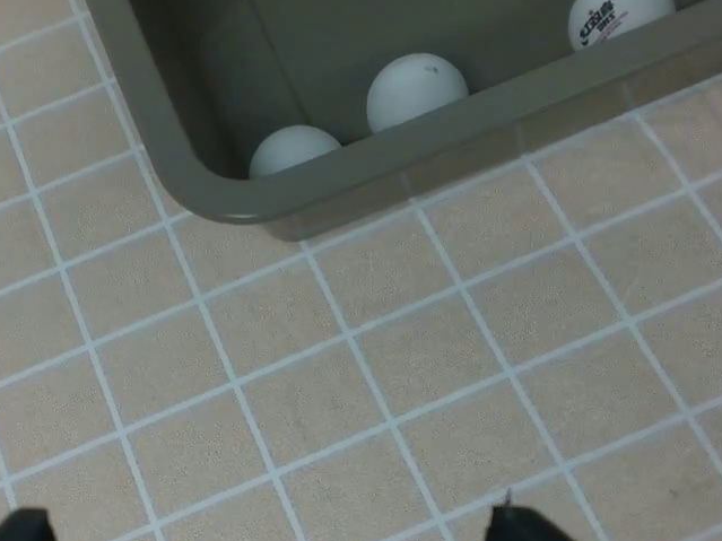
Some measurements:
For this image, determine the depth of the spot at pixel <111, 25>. 0.351 m
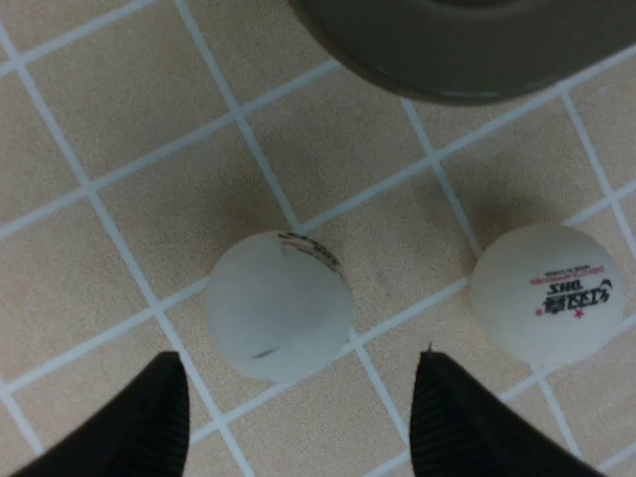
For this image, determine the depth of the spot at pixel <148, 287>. 0.170 m
